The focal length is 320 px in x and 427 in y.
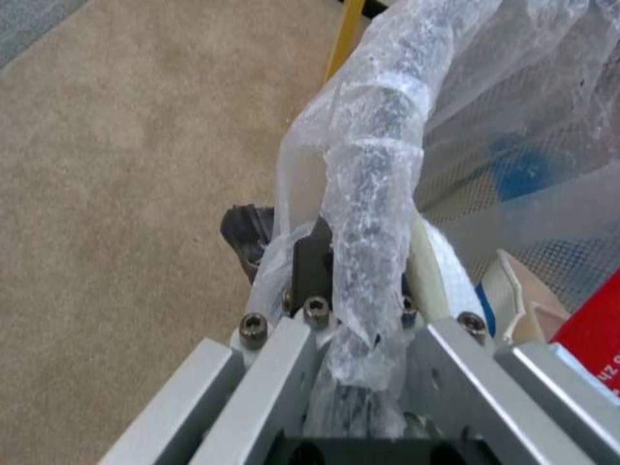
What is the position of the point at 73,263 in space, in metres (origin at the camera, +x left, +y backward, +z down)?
(0.328, -0.435, 0.030)

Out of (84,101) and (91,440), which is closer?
(91,440)

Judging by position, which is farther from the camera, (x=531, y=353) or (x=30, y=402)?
(x=30, y=402)

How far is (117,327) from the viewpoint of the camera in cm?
41.4

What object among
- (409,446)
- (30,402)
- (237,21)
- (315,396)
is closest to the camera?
(409,446)

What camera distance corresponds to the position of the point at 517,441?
0.061 meters

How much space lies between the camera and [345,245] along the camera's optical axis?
4.12 inches

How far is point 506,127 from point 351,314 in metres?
0.153

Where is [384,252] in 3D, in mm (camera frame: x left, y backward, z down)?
(-24, -101, 4)

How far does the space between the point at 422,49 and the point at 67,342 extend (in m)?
0.464

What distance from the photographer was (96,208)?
0.482 meters

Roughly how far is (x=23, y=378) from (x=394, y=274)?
1.496ft

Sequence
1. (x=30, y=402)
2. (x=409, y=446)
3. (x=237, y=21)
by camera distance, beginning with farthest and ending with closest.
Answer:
(x=237, y=21) → (x=30, y=402) → (x=409, y=446)

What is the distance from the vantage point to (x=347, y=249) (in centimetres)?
10.4

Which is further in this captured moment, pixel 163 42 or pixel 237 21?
pixel 237 21

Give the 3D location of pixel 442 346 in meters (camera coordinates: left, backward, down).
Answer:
(-0.035, -0.082, 0.022)

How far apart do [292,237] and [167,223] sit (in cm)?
42.2

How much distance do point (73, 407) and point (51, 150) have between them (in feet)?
1.062

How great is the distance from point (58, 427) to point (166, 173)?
0.316m

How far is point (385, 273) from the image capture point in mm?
100

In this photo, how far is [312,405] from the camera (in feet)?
0.308

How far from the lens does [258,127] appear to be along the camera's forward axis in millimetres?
674

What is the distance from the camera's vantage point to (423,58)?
115 millimetres
